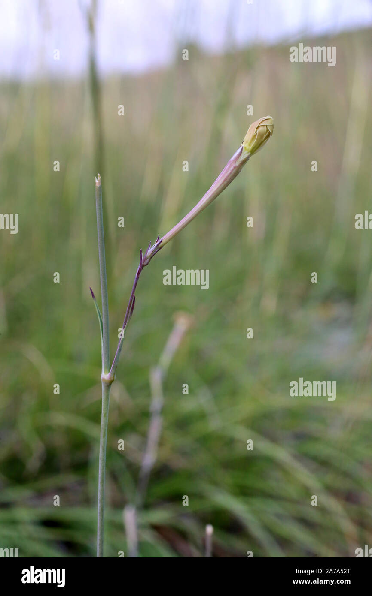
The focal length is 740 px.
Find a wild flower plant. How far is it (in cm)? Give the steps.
Pixel: (108, 369)
Opposite edges: (96, 554), (261, 118)
Apparent size = √((261 − 96)² + (554 − 118)²) = 466 px
Actual size ≈ 6.8 cm
Depth = focal length × actual size ÷ apparent size = 740 × 6.8 ÷ 466 = 10.8 cm
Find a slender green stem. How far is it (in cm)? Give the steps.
Pixel: (104, 377)
Opposite edges: (98, 177), (101, 555)
Apparent size = √((101 − 98)² + (555 − 177)²) = 378 px
Actual size ≈ 5.4 cm
Depth = focal length × actual size ÷ apparent size = 740 × 5.4 ÷ 378 = 10.6 cm
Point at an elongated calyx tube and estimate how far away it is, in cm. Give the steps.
Pixel: (223, 179)
Opposite edges: (144, 264), (272, 119)
Apparent size = √((272 − 144)² + (264 − 119)²) = 193 px
Actual size ≈ 2.8 cm
Depth = focal length × actual size ÷ apparent size = 740 × 2.8 ÷ 193 = 10.7 cm
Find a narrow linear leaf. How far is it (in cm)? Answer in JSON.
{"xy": [99, 316], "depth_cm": 11.3}
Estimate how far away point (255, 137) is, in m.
0.107
